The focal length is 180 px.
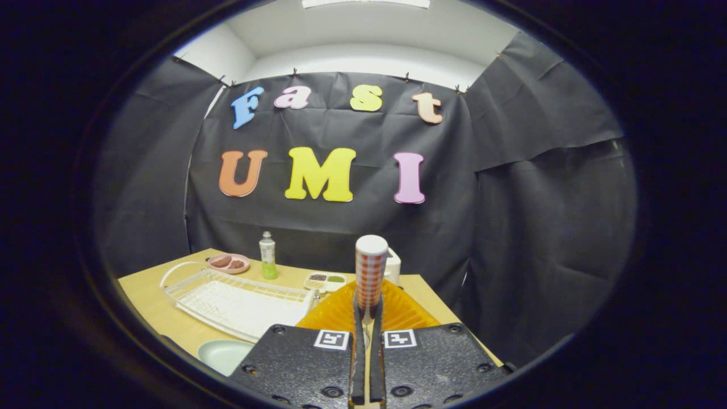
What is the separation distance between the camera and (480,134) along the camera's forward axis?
85.3 centimetres

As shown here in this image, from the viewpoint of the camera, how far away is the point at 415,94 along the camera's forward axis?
3.103 feet

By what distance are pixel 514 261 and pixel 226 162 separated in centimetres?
156.3

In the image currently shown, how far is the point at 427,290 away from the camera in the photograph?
2.047 feet

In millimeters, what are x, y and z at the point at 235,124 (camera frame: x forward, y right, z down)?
(773, -824, -603)

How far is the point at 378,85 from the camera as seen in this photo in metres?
0.921

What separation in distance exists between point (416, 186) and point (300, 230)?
0.646m

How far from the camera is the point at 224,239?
2.555ft

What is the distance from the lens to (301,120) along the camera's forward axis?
0.860 m

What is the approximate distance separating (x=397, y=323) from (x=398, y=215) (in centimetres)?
86.7

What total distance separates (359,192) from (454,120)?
0.817 m

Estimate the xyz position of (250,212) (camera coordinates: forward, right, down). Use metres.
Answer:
(0.818, -0.620, 0.018)

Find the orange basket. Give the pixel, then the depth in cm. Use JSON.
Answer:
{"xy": [398, 310], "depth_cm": 8.6}

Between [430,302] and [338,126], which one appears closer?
[430,302]

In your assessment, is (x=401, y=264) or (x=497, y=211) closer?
(x=497, y=211)

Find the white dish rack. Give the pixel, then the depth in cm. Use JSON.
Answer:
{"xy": [238, 301], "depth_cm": 35.6}

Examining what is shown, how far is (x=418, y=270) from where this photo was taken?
947mm

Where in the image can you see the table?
[149,295]

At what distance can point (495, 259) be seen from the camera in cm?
70.0

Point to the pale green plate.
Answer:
(222, 354)

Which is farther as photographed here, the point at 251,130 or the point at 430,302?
the point at 251,130

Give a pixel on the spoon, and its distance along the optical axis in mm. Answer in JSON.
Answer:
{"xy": [371, 272], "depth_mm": 81}
